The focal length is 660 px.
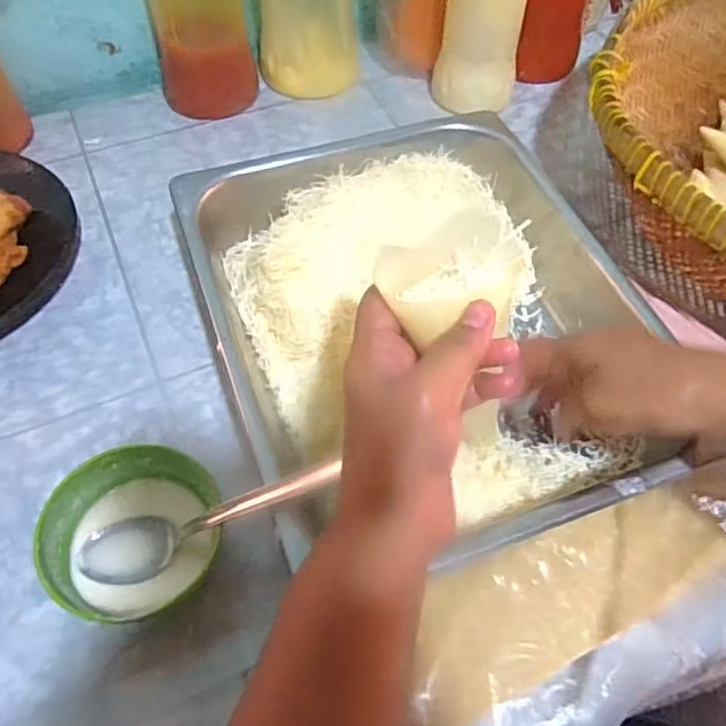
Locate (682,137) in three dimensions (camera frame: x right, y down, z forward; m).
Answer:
(0.278, -0.196, 0.577)

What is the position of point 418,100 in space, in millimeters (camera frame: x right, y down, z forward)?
(52, -247, 624)

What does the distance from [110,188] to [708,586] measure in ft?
1.70

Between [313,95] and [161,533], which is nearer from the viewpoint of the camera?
[161,533]

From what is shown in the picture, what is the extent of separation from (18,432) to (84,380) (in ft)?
0.17

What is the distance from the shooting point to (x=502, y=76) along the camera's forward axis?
599 mm

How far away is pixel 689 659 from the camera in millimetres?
349

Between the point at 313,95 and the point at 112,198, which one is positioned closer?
the point at 112,198

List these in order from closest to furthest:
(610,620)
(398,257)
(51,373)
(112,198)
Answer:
(398,257), (610,620), (51,373), (112,198)

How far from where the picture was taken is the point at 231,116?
625 mm

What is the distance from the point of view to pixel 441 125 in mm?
511

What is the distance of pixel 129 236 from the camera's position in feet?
1.72

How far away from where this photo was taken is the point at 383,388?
275mm

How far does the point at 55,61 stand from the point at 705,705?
0.71m

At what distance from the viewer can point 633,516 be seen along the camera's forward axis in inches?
14.82

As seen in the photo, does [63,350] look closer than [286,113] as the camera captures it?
Yes

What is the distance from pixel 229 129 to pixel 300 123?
6.5cm

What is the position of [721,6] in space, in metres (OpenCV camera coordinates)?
(0.323, -0.321, 0.597)

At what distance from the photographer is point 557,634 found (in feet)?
1.12

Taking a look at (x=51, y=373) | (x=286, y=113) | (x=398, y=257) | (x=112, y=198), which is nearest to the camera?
(x=398, y=257)

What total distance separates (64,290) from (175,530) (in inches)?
8.75

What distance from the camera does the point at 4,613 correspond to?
1.173 feet

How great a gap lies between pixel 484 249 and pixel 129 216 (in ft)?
1.10
